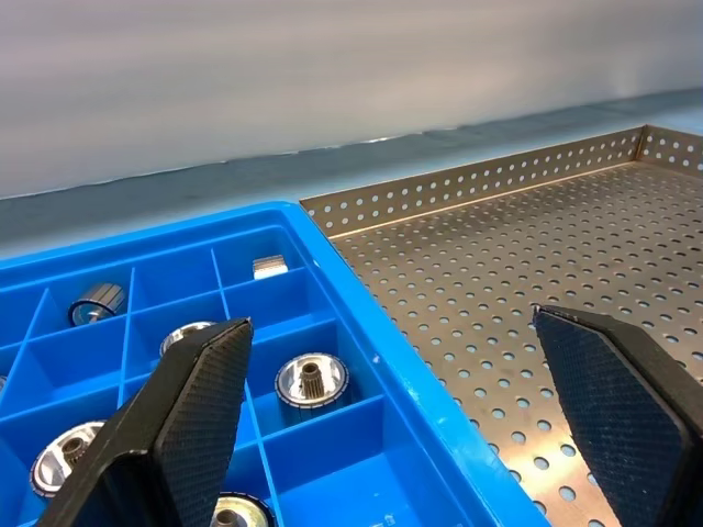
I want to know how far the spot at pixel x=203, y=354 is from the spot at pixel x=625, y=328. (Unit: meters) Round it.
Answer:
Roughly 0.08 m in a straight line.
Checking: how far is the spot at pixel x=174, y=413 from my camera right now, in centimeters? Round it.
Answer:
The depth is 6 cm.
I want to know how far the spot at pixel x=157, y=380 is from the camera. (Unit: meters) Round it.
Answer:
I'd estimate 0.07 m.
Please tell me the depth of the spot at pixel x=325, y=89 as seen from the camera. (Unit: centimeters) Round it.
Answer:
Maybe 54 cm.
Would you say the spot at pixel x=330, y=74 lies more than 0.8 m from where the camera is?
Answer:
no
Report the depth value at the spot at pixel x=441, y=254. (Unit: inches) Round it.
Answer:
14 in or so.
